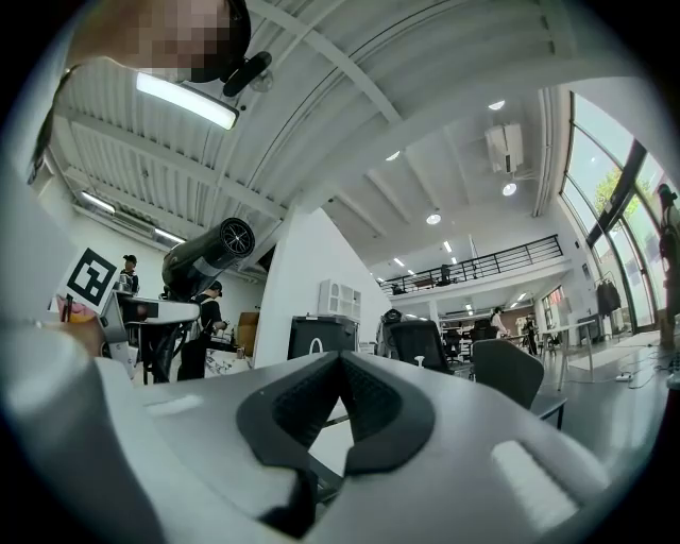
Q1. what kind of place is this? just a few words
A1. a big, open indoor workspace

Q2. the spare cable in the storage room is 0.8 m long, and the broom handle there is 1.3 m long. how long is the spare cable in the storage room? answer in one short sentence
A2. the spare cable is 0.8 m long.

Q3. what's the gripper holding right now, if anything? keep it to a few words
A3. nothing, it looks empty

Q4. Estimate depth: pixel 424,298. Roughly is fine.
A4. 5.8 meters

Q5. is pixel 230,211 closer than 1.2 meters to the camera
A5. No

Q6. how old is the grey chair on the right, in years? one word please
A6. unknown

